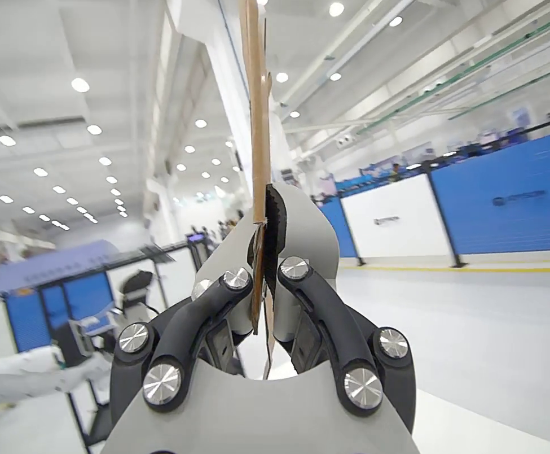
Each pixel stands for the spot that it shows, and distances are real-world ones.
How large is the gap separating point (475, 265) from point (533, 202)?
0.773 meters

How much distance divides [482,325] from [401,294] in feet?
2.873

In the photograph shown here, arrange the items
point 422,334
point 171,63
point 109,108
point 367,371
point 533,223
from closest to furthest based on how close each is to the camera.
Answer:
1. point 367,371
2. point 422,334
3. point 533,223
4. point 171,63
5. point 109,108

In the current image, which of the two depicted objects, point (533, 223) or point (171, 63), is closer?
point (533, 223)

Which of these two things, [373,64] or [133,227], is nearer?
[373,64]

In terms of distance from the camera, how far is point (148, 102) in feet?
15.861

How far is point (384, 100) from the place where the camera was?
16.537 feet

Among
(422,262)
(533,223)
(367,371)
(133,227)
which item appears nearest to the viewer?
(367,371)

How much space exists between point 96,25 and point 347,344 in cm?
464.1

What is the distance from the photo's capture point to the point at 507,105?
3.594m

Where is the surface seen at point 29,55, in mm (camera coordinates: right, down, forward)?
(-3146, -2169, 3023)

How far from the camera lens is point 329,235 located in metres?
0.107

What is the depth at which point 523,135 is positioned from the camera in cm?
219.2

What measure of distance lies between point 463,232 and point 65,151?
21.108ft

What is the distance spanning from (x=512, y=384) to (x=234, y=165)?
568.3cm

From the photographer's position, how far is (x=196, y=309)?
8.1cm

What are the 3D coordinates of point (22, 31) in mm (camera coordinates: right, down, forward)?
(-2980, -2276, 2728)

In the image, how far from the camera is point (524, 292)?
1865 millimetres

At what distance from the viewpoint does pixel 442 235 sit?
2896 millimetres

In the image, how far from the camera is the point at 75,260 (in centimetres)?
437.8

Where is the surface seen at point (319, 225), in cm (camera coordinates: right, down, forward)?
(1.5, 0.0, 10.9)

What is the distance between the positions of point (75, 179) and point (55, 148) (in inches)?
35.72

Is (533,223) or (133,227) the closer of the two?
(533,223)
